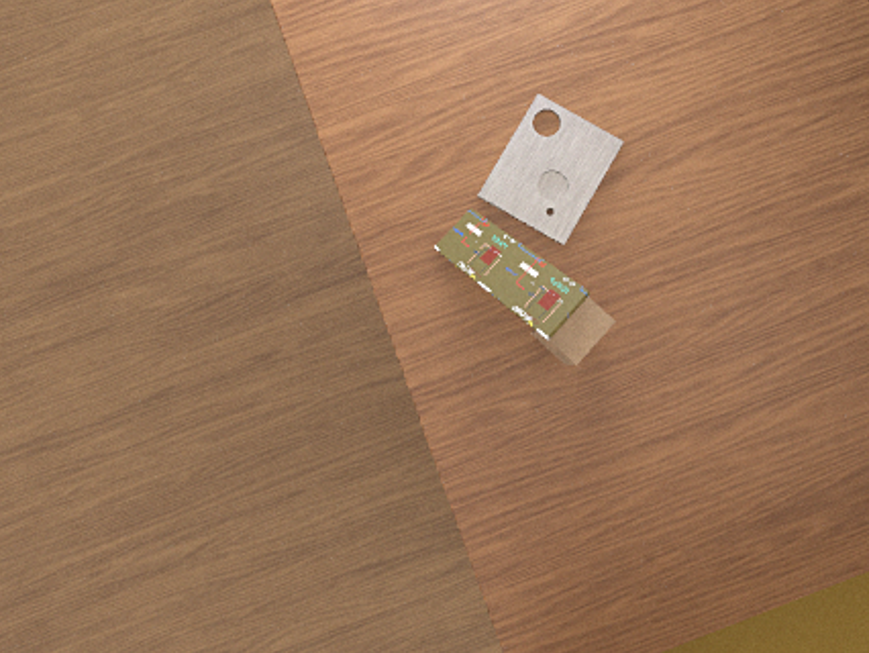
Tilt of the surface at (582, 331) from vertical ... 90 deg
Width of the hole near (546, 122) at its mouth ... 36mm
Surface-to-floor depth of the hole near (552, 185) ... 6mm
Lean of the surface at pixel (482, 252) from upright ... 50 deg
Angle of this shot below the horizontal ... 86 deg
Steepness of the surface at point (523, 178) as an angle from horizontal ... 0 deg
